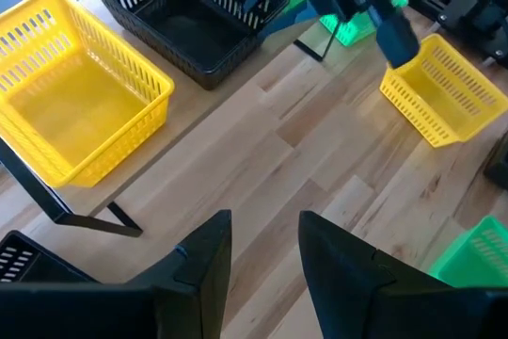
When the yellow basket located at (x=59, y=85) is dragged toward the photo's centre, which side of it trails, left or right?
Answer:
left
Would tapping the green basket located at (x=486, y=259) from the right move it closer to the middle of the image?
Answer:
yes
